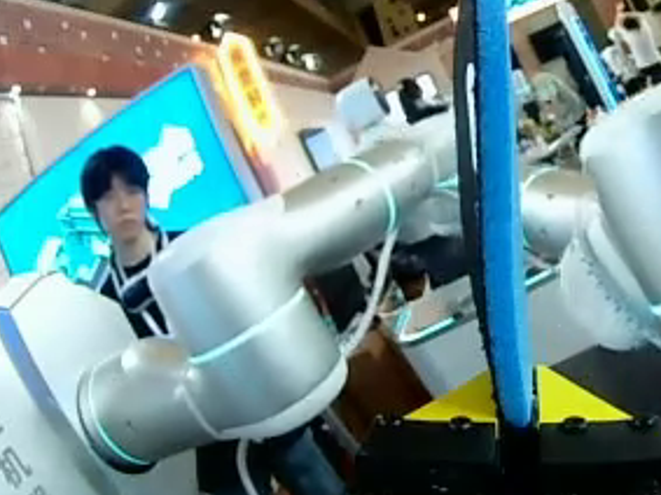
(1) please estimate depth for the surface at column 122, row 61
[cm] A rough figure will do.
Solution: 368 cm
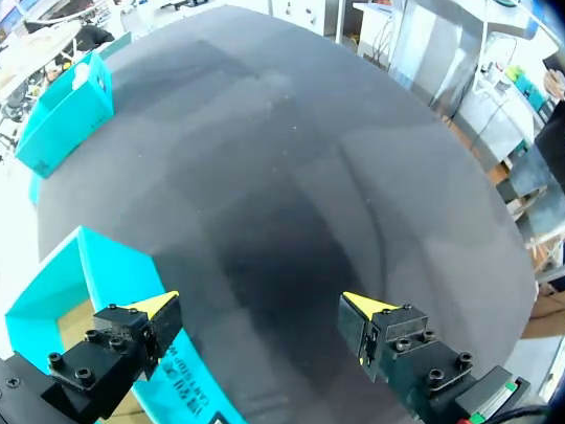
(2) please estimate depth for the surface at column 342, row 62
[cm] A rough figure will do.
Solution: 46 cm
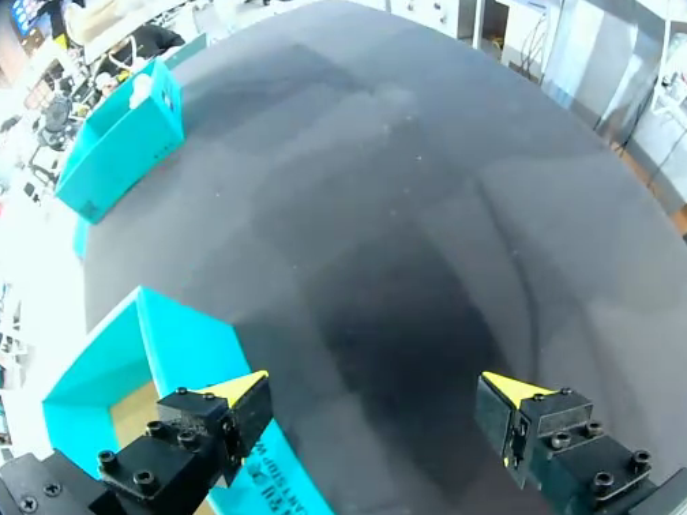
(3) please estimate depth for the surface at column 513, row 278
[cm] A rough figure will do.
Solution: 27 cm
